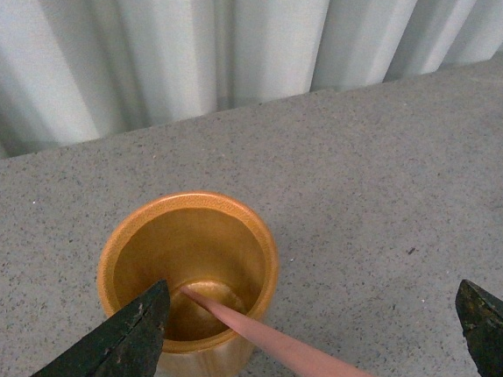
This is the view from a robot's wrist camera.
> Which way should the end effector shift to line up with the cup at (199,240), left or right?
left
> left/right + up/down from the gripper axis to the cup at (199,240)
left 56 mm, down 53 mm
